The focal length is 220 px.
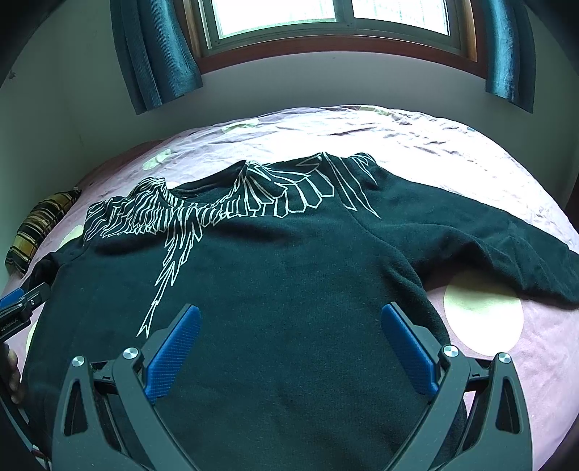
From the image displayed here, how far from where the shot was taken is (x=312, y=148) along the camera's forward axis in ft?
1.236

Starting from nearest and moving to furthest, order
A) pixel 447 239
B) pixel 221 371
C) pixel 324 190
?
pixel 221 371
pixel 447 239
pixel 324 190

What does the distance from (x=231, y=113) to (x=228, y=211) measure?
2.002 feet

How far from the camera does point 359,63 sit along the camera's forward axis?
20.61 inches

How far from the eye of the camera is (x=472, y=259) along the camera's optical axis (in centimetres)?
15.3

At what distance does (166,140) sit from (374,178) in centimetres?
68.2

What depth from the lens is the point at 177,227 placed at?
0.237 m

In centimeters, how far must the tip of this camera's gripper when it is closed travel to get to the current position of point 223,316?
6.3

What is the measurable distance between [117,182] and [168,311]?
529 mm

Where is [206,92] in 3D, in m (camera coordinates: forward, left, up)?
(0.606, 0.303, 0.528)

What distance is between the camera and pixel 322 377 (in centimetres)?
11.5

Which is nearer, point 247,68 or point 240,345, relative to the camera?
point 240,345

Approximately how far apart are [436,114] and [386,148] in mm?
532

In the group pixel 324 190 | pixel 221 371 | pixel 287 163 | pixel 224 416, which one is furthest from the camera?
pixel 287 163

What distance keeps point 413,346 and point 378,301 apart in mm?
70

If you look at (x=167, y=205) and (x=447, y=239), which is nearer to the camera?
(x=447, y=239)

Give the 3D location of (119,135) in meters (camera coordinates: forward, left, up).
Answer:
(0.678, 0.776, 0.478)

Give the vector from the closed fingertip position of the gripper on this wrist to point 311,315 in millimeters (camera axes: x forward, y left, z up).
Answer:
(17, -12, -14)

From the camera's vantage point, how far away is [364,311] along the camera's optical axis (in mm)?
139

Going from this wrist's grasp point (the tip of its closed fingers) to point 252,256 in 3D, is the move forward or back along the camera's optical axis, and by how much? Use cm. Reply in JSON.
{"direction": "forward", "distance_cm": 6.4}

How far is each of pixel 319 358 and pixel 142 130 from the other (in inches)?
39.42

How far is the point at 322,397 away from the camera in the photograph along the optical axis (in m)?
0.105

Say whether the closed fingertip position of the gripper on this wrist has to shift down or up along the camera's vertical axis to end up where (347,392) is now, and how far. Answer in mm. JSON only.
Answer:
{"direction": "down", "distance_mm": 52}

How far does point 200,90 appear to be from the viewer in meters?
0.599

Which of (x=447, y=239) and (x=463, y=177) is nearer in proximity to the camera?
(x=447, y=239)

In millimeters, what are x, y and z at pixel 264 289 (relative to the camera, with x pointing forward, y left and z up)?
(168, 21, -37)

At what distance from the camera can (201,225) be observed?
23.3cm
